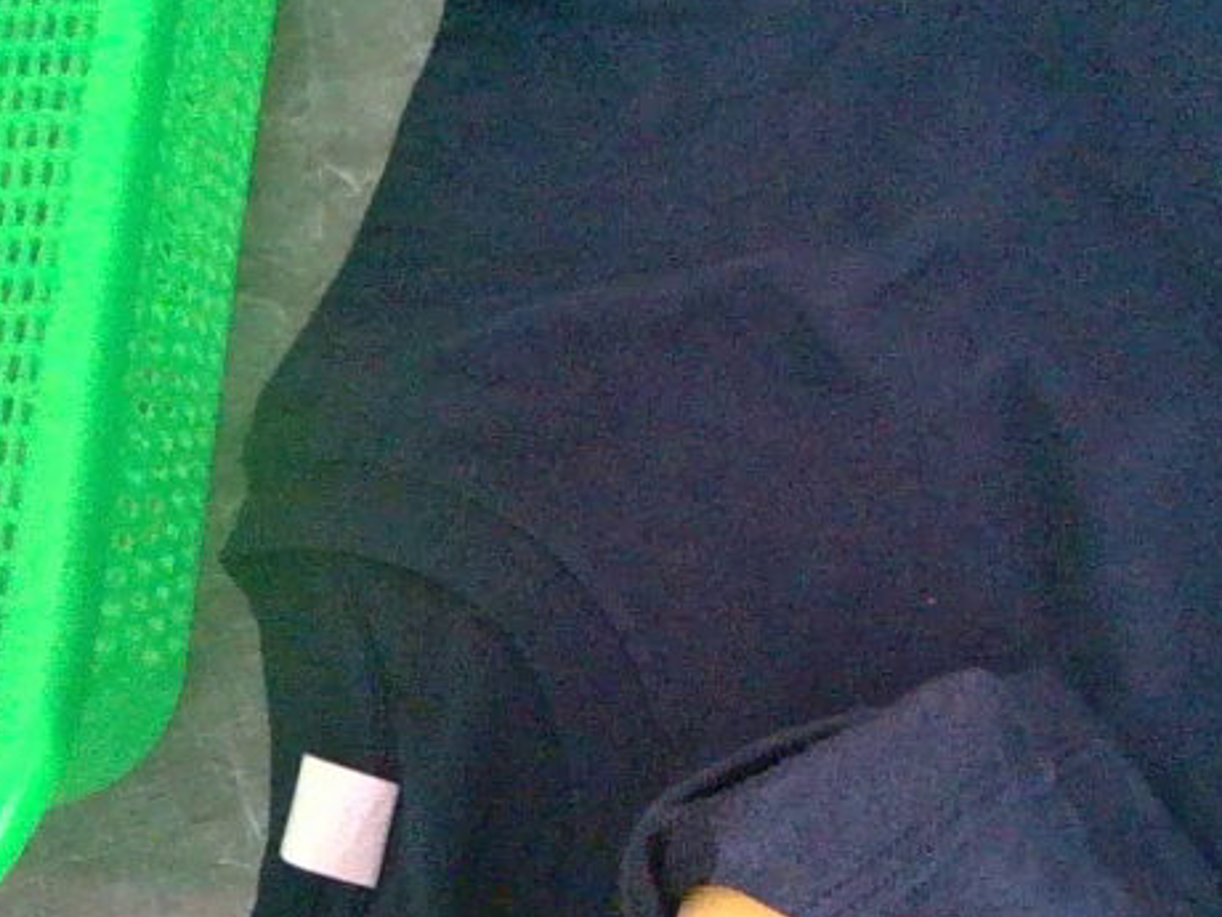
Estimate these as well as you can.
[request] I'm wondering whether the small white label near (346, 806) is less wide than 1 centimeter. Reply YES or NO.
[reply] NO.
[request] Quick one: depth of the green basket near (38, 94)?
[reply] About 30.0 centimeters.
